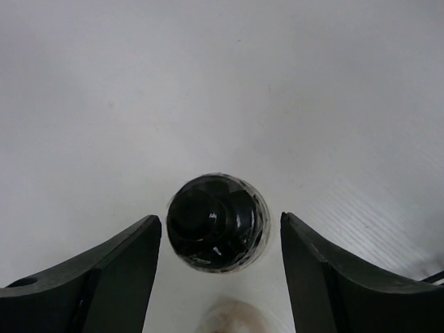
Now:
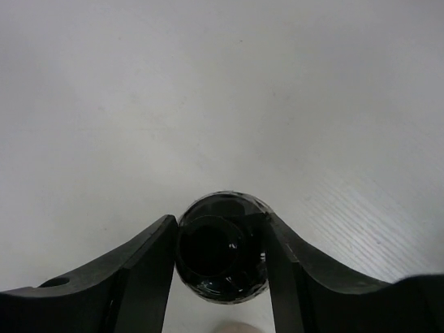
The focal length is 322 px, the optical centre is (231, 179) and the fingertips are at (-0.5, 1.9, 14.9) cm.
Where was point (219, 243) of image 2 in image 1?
[201, 213]
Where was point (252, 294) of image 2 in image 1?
[237, 262]
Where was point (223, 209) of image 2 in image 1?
[211, 189]
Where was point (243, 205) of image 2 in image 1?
[228, 184]
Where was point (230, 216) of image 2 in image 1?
[216, 194]
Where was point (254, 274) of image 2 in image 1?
[237, 244]
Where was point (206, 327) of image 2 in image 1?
[204, 304]
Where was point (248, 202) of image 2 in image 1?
[233, 182]
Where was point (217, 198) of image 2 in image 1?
[205, 179]
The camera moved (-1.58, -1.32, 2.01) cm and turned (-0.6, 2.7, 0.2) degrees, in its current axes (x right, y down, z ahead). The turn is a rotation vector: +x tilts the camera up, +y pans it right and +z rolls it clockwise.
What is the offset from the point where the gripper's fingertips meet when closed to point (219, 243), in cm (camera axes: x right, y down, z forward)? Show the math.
In image 1: (201, 213)
Lens distortion: small
With the camera's turn undone = (201, 213) rotated by (0.6, -2.7, -0.2) degrees = (186, 210)
Disparity in x = 186 - 219 = -33 px
Pixels from centre = 186 - 231 = -45 px
Depth = (focal length * move right - pixels from centre * move ahead) / disparity = (322 * (-1.58) - (-45) * 2.01) / (-33) = (-508.76 - (-90.45)) / (-33) = -418.31 / (-33) = 12.7 cm
Right of the camera = (x - centre x) * depth / focal length = (219 - 231) * 12.7 / 322 = -0.5 cm
Down from the camera = (y - centre y) * depth / focal length = (243 - 179) * 12.7 / 322 = 2.5 cm
Offset = (right, down, depth) - fingertips = (-0.5, 2.5, 12.7) - (-0.5, 1.9, 14.9) = (0.0, 0.6, -2.2) cm
Between the fingers? maybe
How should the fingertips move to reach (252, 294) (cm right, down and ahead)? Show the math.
In image 1: (237, 262)
Lens distortion: small
With the camera's turn undone = (237, 262) rotated by (0.6, -2.7, -0.2) degrees = (222, 258)
Disparity in y = 258 - 294 = -36 px
Pixels from centre = 258 - 179 = 79 px
Depth = (focal length * move down - pixels from centre * move ahead) / disparity = (322 * (-1.32) - 79 * 2.01) / (-36) = (-425.04 - 158.79) / (-36) = -583.83 / (-36) = 16.2 cm
Right of the camera = (x - centre x) * depth / focal length = (252 - 231) * 16.2 / 322 = 1.1 cm
Down from the camera = (y - centre y) * depth / focal length = (294 - 179) * 16.2 / 322 = 5.8 cm
Offset = (right, down, depth) - fingertips = (1.1, 5.8, 16.2) - (-0.5, 1.9, 14.9) = (1.6, 3.9, 1.3) cm
Between the fingers? no
